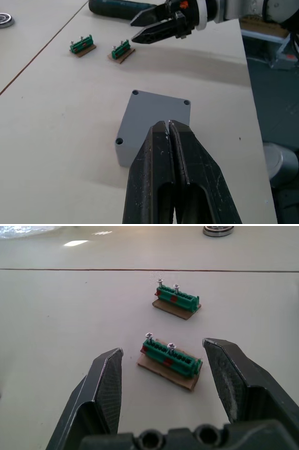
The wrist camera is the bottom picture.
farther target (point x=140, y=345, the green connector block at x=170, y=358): Point x=140, y=345.
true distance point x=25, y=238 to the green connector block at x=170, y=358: 0.420 m.
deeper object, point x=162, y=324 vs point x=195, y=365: Point x=162, y=324.
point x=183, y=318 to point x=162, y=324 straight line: 0.022 m.
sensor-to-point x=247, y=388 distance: 0.061 m.
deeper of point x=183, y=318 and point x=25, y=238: Point x=25, y=238.
